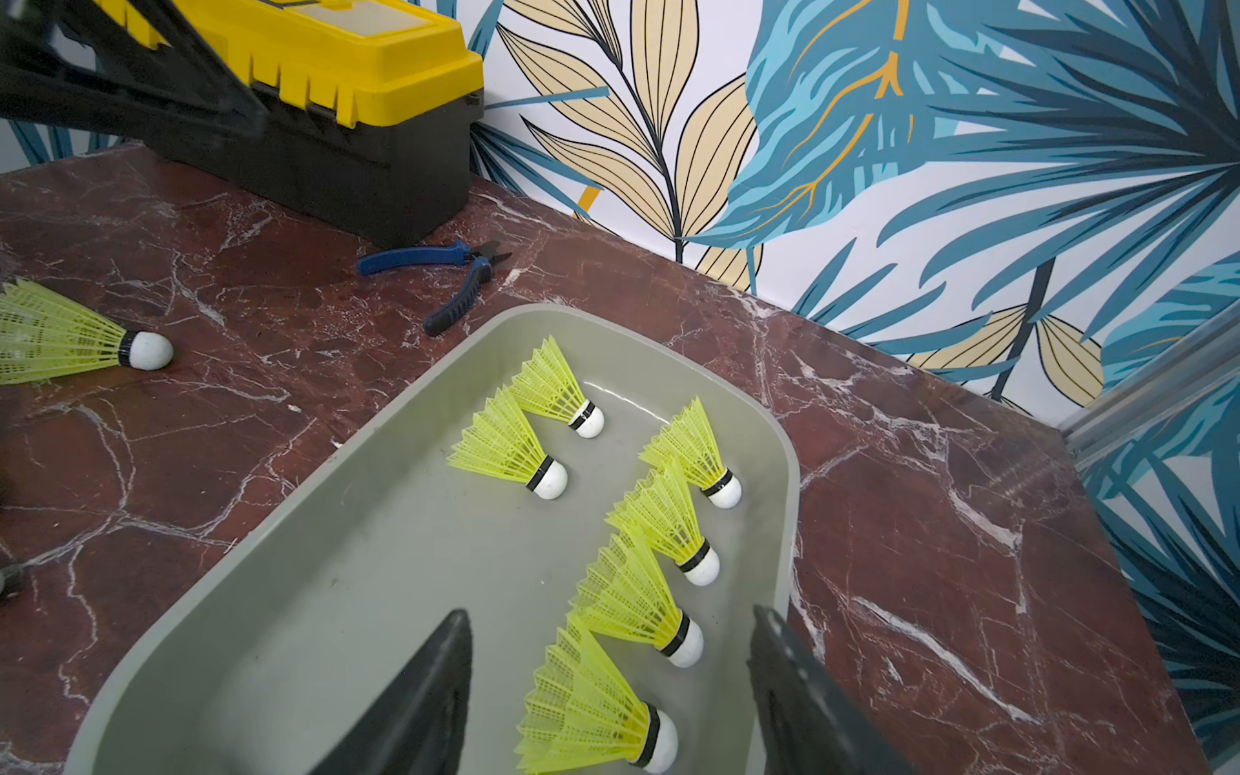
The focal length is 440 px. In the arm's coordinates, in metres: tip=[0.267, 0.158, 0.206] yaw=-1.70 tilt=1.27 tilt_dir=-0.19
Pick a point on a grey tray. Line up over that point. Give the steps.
Grey tray: at (398, 539)
Where the gripper would land: (537, 761)
Gap right in the image ~ -0.102 m
Gap up in the image ~ 0.103 m
Image right, in the arm's axes = (cos(yaw), sin(yaw)) = (cos(-1.70), sin(-1.70)) = (-0.129, -0.992)
Image up, in the arm's axes = (-sin(yaw), cos(yaw)) = (0.992, -0.129)
Move = gap right * image right + gap up * image up = -0.102 * (-0.129, -0.992) + 0.103 * (0.992, -0.129) = (0.115, 0.088) m
Target = tip + move = (0.267, 0.158) + (0.115, 0.088) = (0.382, 0.246) m
Distance to move = sqrt(0.115**2 + 0.088**2) = 0.145 m
Lined up already (within 0.02 m)? 0.145 >= 0.02, so no
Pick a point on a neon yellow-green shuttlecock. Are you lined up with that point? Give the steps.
Neon yellow-green shuttlecock: at (497, 447)
Where the gripper would land: (537, 761)
Gap right in the image ~ -0.049 m
Gap up in the image ~ 0.151 m
Image right, in the arm's axes = (cos(yaw), sin(yaw)) = (cos(-1.70), sin(-1.70)) = (-0.129, -0.992)
Image up, in the arm's axes = (-sin(yaw), cos(yaw)) = (0.992, -0.129)
Move = gap right * image right + gap up * image up = -0.049 * (-0.129, -0.992) + 0.151 * (0.992, -0.129) = (0.156, 0.029) m
Target = tip + move = (0.267, 0.158) + (0.156, 0.029) = (0.423, 0.187) m
Distance to move = sqrt(0.156**2 + 0.029**2) = 0.159 m
Lined up (within 0.02 m)? 0.159 >= 0.02, so no
